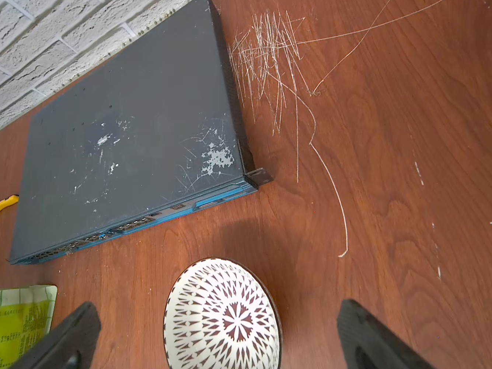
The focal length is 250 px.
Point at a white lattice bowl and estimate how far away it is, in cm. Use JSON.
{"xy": [222, 325], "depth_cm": 25.4}
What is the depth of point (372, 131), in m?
0.259
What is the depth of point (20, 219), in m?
0.451
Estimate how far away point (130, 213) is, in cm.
32.8
